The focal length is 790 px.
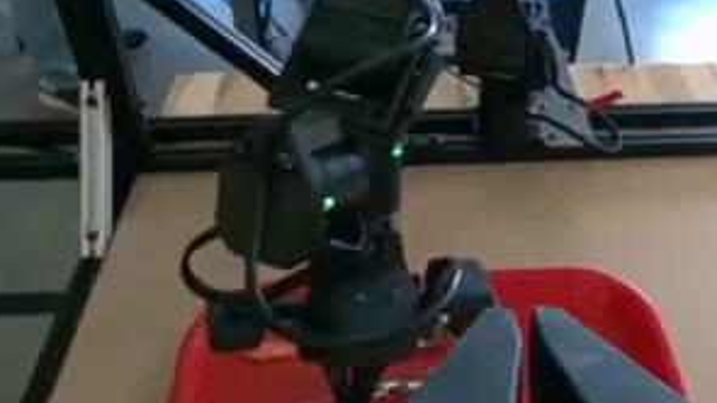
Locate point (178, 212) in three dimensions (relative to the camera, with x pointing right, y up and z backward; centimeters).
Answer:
(-16.7, -1.1, -78.1)

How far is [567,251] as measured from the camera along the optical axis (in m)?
0.692

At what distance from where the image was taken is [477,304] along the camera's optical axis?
1.601ft

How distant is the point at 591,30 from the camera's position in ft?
10.107

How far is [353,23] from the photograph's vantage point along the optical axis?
44.6 cm

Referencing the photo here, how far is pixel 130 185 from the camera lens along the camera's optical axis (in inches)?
32.24

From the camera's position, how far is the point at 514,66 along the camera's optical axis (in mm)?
739

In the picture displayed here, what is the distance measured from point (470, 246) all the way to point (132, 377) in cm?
29.8

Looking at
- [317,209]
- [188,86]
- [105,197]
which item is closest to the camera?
[317,209]

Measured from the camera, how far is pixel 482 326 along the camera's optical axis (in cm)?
9.5

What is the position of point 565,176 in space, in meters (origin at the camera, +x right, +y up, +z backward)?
(0.208, 0.026, -0.781)

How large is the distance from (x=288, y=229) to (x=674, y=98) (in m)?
0.606

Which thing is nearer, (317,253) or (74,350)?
(317,253)

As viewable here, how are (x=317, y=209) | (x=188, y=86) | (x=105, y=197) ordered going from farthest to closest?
1. (x=188, y=86)
2. (x=105, y=197)
3. (x=317, y=209)

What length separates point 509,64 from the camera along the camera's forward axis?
0.738m

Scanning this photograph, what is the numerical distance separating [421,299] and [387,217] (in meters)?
0.055

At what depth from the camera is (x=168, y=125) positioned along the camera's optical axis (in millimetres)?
873

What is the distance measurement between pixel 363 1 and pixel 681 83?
57.2cm

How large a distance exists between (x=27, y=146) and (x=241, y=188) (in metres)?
0.547

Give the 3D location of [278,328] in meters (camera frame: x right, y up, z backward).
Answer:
(-0.045, -0.074, -0.466)

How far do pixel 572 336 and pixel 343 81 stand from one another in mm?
352

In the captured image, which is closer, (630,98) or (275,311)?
(275,311)
